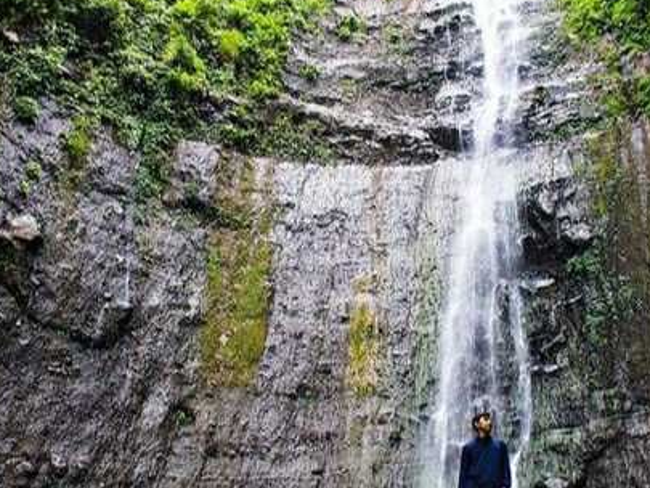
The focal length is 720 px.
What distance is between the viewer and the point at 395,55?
15.9 meters

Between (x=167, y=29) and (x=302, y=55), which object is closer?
(x=167, y=29)

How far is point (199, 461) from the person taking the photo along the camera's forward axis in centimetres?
947

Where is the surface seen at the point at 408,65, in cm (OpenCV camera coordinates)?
(185, -396, 1565)

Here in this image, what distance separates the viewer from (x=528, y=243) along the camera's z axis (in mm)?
11502

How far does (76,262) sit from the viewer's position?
9.81 meters

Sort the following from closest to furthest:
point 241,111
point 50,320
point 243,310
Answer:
point 50,320, point 243,310, point 241,111

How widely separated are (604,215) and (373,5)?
9.38m

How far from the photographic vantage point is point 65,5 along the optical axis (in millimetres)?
11311

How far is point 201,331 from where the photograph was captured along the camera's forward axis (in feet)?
34.6

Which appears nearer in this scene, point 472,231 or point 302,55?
point 472,231

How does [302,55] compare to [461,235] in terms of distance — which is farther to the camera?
[302,55]

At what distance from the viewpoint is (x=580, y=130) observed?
12.3m

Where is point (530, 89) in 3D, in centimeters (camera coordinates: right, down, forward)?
(405, -305, 1387)

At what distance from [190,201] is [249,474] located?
4.34m

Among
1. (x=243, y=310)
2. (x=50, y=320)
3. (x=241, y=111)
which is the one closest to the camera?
(x=50, y=320)

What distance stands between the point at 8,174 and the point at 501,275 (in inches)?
290

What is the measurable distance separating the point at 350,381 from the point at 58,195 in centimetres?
489

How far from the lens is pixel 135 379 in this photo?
965cm

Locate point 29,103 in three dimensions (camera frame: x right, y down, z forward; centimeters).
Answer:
(-411, -197, 1018)

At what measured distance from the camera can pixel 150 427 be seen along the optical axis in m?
9.42

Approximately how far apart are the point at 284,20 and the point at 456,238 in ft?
21.6

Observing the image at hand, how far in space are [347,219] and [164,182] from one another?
3.12 m
